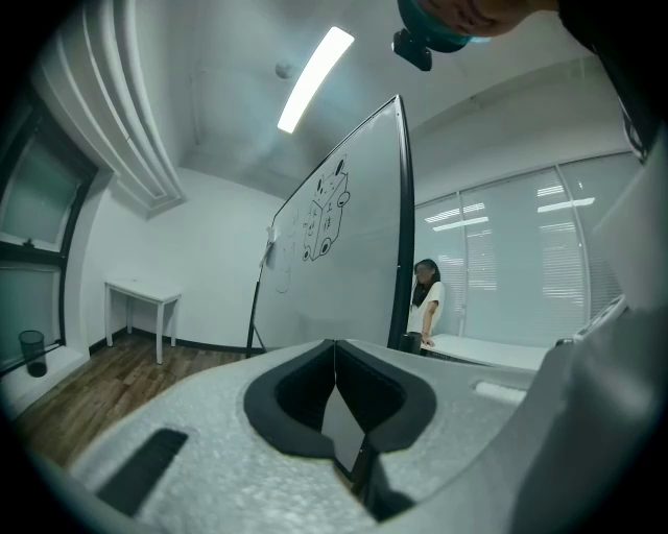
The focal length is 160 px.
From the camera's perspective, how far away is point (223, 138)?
1968 mm

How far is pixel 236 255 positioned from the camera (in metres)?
2.054

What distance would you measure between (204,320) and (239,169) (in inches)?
95.35

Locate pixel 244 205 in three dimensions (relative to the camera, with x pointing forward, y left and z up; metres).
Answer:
(2.144, 1.371, 0.902)

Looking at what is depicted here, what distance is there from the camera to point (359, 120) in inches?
70.31

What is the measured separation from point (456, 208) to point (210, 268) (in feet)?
10.592

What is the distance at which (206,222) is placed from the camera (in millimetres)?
1837

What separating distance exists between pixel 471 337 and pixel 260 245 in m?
2.858

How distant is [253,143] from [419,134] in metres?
2.848

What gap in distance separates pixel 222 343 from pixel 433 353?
2527mm

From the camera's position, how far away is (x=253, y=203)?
7.271 feet

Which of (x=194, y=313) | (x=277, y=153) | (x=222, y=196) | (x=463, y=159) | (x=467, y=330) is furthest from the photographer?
(x=277, y=153)

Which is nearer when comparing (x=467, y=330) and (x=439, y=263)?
(x=467, y=330)

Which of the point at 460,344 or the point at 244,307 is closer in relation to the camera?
the point at 460,344

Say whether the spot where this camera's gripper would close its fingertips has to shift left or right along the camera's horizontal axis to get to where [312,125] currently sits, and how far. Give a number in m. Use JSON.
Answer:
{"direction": "left", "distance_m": 0.342}

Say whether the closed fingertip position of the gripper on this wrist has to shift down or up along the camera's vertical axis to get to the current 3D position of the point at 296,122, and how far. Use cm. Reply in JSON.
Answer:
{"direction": "up", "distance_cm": 161.7}

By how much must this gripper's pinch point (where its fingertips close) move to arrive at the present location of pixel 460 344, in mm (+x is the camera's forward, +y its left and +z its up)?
(849, -976, -572)

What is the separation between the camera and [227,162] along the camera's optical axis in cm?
205.1

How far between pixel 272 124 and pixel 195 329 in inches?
126.35

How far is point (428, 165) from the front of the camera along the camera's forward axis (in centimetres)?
187.1

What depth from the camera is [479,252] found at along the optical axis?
126.9cm

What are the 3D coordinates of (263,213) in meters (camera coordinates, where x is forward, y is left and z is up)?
(2.296, 1.115, 0.813)

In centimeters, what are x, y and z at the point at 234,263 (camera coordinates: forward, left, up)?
(203.2, 142.8, 2.1)

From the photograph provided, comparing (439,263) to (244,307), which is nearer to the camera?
(439,263)

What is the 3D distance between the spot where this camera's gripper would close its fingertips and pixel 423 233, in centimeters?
206.4

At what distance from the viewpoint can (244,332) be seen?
2.036 meters

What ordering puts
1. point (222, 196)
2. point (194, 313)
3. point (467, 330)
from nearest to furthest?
point (467, 330) < point (194, 313) < point (222, 196)
